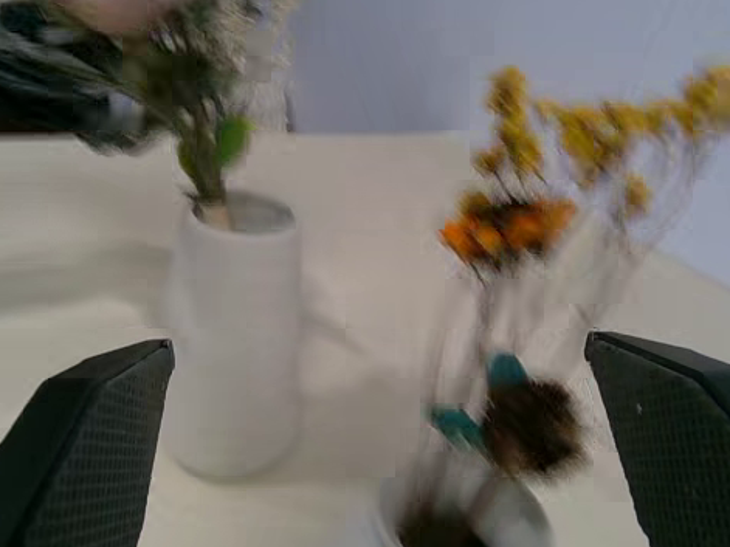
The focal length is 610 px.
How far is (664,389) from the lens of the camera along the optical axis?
0.081 meters

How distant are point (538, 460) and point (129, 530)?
0.113 metres

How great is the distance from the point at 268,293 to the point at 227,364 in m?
0.041

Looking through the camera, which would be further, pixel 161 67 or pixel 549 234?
pixel 161 67

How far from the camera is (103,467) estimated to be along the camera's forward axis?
7.1 centimetres

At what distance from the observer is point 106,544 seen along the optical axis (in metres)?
0.071

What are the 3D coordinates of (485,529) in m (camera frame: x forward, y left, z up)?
(0.183, -0.037, -0.078)

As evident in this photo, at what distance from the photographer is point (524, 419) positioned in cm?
16.0

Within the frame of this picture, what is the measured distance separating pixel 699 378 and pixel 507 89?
0.422 feet

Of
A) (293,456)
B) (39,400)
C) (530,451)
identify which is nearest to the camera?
(39,400)

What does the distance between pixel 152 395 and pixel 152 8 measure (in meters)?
0.177

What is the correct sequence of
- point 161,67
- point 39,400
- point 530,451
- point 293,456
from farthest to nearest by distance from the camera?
point 293,456, point 161,67, point 530,451, point 39,400

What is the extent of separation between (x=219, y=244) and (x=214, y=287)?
0.022 meters

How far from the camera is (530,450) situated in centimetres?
15.9

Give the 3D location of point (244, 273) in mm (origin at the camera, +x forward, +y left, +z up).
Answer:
(274, 55, 0)

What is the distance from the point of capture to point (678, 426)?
0.256ft

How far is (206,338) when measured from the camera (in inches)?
11.30

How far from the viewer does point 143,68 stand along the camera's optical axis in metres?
0.237

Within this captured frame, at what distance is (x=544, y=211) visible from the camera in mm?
174

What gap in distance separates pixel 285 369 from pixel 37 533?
255 mm

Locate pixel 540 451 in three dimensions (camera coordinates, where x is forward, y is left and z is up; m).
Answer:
(0.160, -0.046, -0.047)

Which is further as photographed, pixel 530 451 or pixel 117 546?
pixel 530 451

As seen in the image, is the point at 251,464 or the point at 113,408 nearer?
the point at 113,408
